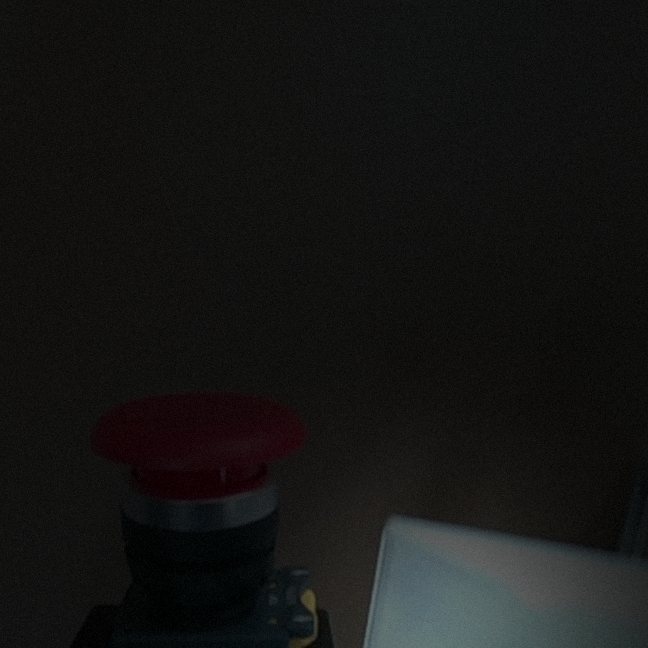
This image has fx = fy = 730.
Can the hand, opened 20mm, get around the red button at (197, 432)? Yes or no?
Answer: No.
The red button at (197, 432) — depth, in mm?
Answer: Approx. 129mm.
